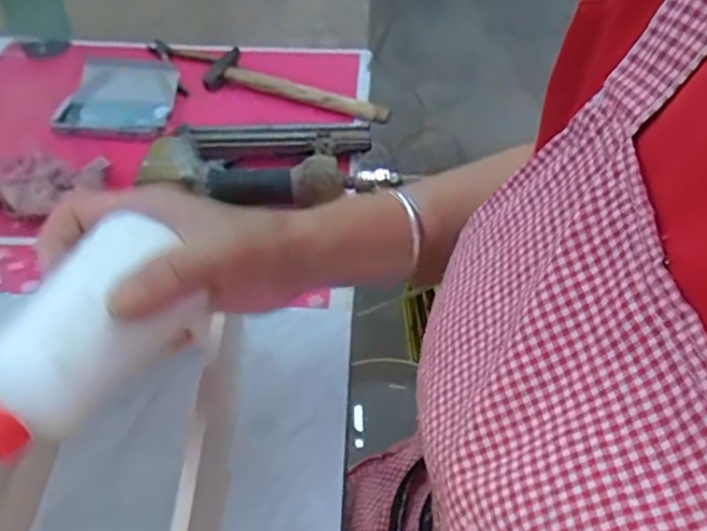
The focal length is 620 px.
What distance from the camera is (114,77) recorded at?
76.5cm

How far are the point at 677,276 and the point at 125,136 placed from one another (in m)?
0.68

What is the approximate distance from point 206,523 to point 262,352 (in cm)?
14.6

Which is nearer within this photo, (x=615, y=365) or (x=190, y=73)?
(x=615, y=365)

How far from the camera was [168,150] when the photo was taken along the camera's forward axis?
0.61 m

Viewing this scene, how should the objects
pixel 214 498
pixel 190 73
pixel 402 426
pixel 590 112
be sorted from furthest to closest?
pixel 190 73
pixel 402 426
pixel 214 498
pixel 590 112

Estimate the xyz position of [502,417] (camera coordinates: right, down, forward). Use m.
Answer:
(0.051, 0.052, 0.211)

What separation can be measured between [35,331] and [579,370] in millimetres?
452

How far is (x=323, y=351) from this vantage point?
500 mm

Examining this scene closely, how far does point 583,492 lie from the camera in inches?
6.94

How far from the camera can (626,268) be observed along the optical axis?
0.20 metres

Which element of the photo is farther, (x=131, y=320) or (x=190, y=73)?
(x=190, y=73)

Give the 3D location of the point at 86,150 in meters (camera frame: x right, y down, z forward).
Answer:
(-0.306, -0.132, 0.700)

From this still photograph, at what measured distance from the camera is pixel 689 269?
0.576ft

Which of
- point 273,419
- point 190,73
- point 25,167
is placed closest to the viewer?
point 273,419

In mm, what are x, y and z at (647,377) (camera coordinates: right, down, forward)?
(86, 33, 182)

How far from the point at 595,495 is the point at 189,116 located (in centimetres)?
68.8

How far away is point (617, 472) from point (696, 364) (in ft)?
0.12

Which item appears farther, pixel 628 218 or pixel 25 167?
pixel 25 167

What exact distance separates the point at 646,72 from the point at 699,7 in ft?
0.08

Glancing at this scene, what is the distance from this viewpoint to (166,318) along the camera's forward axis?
26.9 cm

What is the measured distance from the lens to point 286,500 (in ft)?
1.30

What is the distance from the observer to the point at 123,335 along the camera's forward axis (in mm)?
258
